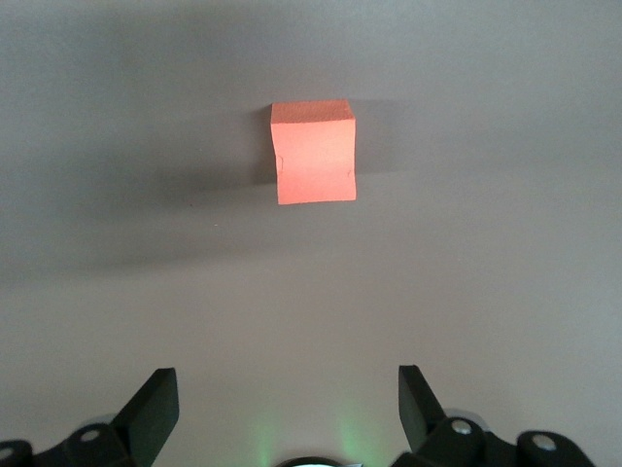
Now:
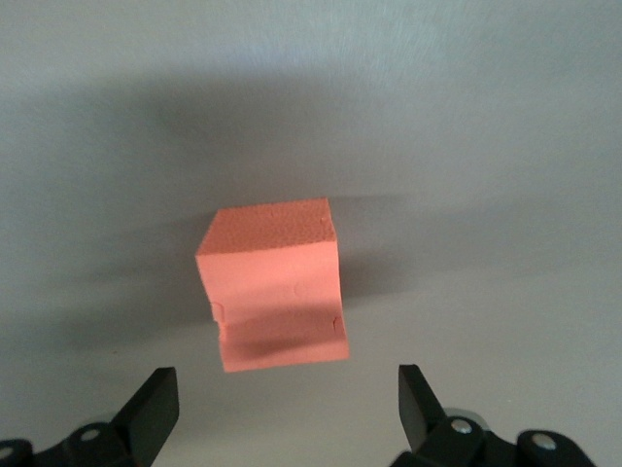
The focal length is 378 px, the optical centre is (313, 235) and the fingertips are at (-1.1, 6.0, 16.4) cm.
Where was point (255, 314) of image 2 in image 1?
[301, 165]
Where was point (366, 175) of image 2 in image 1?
[374, 84]
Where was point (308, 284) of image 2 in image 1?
[335, 147]
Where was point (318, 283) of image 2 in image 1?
[341, 147]
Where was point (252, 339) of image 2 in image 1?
[297, 182]
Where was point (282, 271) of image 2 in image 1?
[321, 137]
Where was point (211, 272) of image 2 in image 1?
[278, 135]
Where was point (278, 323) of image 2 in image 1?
[314, 172]
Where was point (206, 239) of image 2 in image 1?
[273, 117]
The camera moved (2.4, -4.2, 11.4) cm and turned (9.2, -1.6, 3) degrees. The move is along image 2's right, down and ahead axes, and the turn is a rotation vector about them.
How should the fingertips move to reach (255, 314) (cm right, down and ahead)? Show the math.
Match in image 1: (301, 165)
Lens distortion: small
With the camera's turn undone = (301, 165) rotated by (-9.2, 1.6, -3) degrees = (310, 227)
Shift in y = 227 - 314 = -87 px
Pixels from centre = 227 - 235 = -8 px
Depth = (focal length * move down - pixels from centre * move ahead) / shift = (378 * (-4.2) - (-8) * 11.4) / (-87) = (-1587.6 - (-91.2)) / (-87) = -1496.4 / (-87) = 17.2 cm
Right of the camera = (x - centre x) * depth / focal length = (255 - 313) * 17.2 / 378 = -2.6 cm
Down from the camera = (y - centre y) * depth / focal length = (314 - 235) * 17.2 / 378 = 3.6 cm
Offset = (right, down, depth) - fingertips = (-2.6, 3.6, 17.2) - (-1.1, 6.0, 16.4) = (-1.5, -2.4, 0.8) cm
Would the fingertips close on that exact spot? no
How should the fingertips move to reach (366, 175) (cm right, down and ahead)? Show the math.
Match in image 1: (374, 84)
Lens distortion: small
With the camera's turn undone = (374, 84) rotated by (-9.2, 1.6, -3) degrees = (376, 147)
Shift in y = 147 - 175 = -28 px
Pixels from centre = 147 - 235 = -88 px
Depth = (focal length * move down - pixels from centre * move ahead) / shift = (378 * (-4.2) - (-88) * 11.4) / (-28) = (-1587.6 - (-1003.2)) / (-28) = -584.4 / (-28) = 20.9 cm
Right of the camera = (x - centre x) * depth / focal length = (366 - 313) * 20.9 / 378 = 2.9 cm
Down from the camera = (y - centre y) * depth / focal length = (175 - 235) * 20.9 / 378 = -3.3 cm
Offset = (right, down, depth) - fingertips = (2.9, -3.3, 20.9) - (-1.1, 6.0, 16.4) = (4.0, -9.3, 4.5) cm
Would the fingertips close on that exact spot? no
